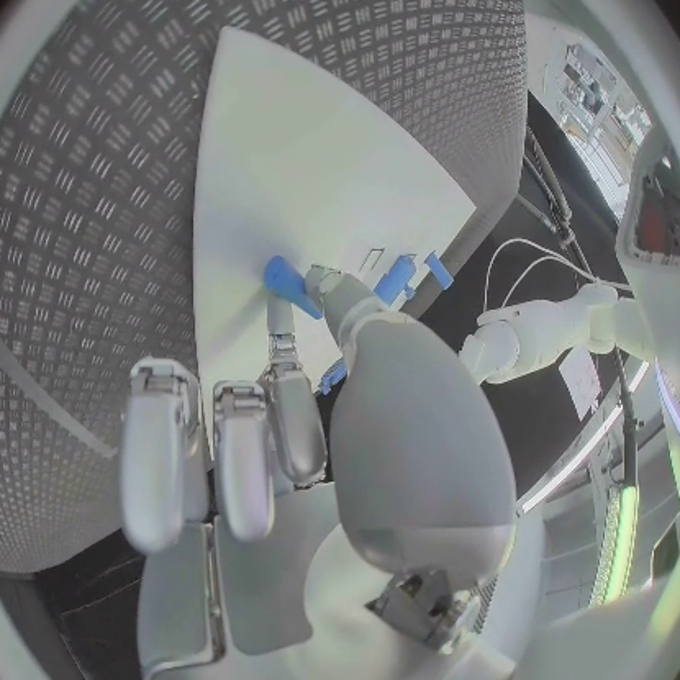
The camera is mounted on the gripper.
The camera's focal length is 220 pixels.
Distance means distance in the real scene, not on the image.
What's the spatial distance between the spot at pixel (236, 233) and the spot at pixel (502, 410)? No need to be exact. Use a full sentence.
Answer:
The distance of the spot at pixel (236, 233) from the spot at pixel (502, 410) is about 126 centimeters.
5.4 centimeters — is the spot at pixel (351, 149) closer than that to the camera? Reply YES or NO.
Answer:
NO
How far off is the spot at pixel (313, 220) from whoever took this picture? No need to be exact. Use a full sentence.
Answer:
From the lens, the spot at pixel (313, 220) is about 11 centimeters away.
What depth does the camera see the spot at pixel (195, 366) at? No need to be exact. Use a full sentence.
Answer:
The z-distance from the camera to the spot at pixel (195, 366) is 13 centimeters.
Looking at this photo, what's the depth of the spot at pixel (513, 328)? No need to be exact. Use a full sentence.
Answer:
The spot at pixel (513, 328) lies at roughly 35 centimeters from the camera.
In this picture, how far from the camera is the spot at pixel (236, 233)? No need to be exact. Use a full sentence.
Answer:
The z-distance from the camera to the spot at pixel (236, 233) is 9 centimeters.
